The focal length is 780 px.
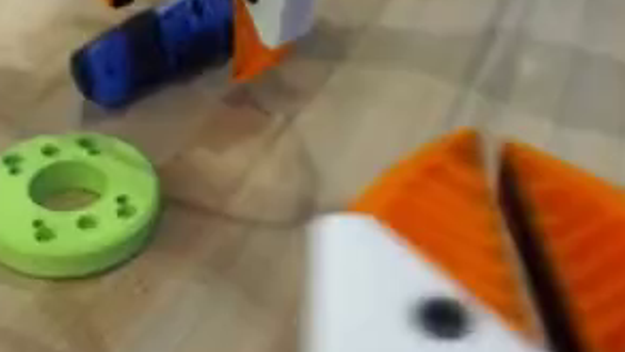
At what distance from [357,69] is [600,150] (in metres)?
0.167

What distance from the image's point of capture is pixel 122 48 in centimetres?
45.6

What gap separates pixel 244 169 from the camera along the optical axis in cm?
44.0

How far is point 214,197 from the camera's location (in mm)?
418

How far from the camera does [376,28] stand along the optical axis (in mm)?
587

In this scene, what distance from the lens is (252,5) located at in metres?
0.428

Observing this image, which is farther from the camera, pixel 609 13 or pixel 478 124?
pixel 609 13

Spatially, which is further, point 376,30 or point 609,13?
point 609,13

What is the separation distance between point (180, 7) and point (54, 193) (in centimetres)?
15.6

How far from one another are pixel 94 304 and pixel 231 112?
0.545ft

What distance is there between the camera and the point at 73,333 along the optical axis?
34.1 cm

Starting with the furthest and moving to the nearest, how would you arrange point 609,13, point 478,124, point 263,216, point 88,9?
point 609,13 > point 88,9 > point 478,124 > point 263,216

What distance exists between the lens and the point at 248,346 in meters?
0.347

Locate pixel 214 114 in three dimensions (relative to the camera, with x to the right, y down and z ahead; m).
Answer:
(-0.061, -0.038, 0.476)

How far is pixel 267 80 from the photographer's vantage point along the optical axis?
0.513 meters

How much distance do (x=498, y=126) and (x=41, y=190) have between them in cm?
28.4

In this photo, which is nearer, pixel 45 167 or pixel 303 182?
pixel 45 167

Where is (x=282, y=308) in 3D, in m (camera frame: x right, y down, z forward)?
(-0.014, 0.061, 0.367)

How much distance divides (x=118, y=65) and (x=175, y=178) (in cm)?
8.2

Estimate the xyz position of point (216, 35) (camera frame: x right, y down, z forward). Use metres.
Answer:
(-0.063, -0.093, 0.505)

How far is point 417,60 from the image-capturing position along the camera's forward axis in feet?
1.830

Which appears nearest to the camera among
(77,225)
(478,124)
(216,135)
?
(77,225)

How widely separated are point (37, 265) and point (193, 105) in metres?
0.161
